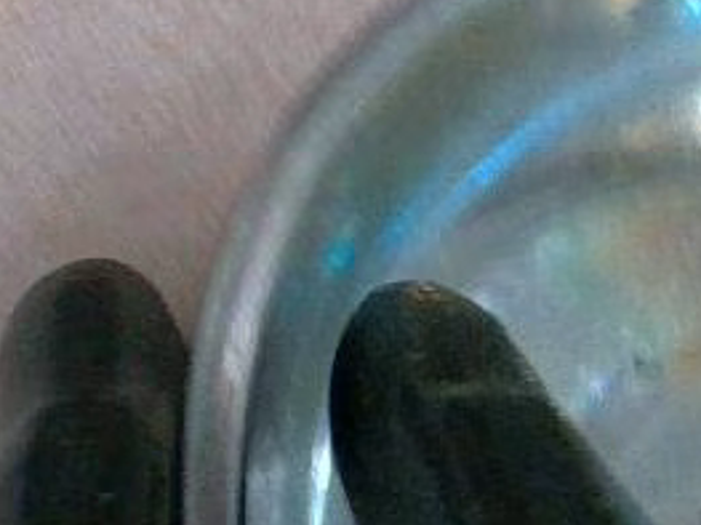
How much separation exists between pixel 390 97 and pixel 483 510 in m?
0.06

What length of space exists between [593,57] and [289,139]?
1.90 inches

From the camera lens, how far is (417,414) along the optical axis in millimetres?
79

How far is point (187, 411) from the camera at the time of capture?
0.296 ft

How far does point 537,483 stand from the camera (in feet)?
0.23

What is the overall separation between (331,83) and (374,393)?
44 millimetres

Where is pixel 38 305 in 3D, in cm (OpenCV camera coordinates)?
(-3.0, 0.4, 9.9)

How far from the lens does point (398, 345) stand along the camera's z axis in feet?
0.28

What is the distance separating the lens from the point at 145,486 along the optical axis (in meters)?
0.07

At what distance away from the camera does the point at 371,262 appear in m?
0.12

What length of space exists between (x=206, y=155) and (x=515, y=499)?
7.5 centimetres

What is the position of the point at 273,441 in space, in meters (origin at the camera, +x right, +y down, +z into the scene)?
(-0.007, 0.016, 0.096)

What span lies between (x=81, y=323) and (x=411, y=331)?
0.03 m

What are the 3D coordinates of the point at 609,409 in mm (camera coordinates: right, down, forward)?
(31, 18, 136)

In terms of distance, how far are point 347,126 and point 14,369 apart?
0.04 meters

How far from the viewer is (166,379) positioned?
0.288ft

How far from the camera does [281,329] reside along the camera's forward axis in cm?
10.0

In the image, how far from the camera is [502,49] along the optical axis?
5.21 inches
